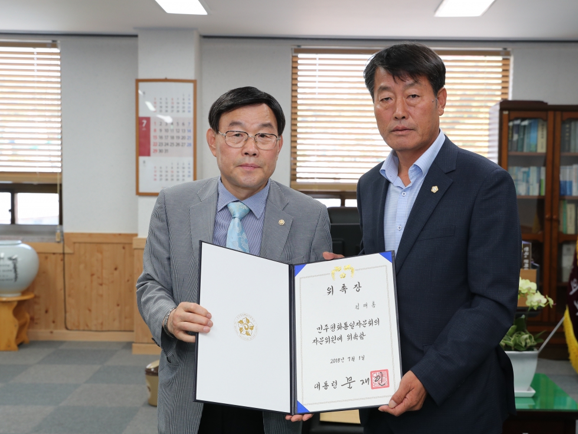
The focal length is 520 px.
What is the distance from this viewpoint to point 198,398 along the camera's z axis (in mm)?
1146

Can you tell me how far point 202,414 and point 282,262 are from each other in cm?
45

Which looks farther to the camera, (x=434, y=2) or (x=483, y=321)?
(x=434, y=2)

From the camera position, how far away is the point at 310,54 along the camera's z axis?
15.5ft

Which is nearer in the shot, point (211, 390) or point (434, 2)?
point (211, 390)

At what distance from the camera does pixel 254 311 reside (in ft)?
4.01

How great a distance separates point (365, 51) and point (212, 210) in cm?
367

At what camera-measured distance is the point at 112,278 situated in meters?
4.79

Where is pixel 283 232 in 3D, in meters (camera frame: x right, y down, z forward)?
(-0.02, 0.04, 1.40)

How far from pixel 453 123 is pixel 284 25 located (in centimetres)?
175

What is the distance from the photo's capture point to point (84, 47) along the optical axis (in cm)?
470

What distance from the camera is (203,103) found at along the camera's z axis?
4.71m

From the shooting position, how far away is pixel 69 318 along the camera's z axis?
4.83 metres

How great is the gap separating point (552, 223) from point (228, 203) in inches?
146

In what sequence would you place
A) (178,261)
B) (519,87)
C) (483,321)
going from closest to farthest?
(483,321) < (178,261) < (519,87)

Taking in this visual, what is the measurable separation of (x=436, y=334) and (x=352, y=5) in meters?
3.00

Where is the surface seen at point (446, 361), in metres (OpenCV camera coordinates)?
(0.35, 0.32, 1.14)

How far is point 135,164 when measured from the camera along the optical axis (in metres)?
4.71

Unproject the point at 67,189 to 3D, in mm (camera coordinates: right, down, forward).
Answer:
(-2004, -248, 4789)

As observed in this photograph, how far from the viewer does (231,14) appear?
3.95 m

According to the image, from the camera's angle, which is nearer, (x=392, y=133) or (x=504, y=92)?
(x=392, y=133)

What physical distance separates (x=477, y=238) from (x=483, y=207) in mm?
74

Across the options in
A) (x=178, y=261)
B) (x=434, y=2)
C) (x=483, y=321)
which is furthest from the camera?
(x=434, y=2)
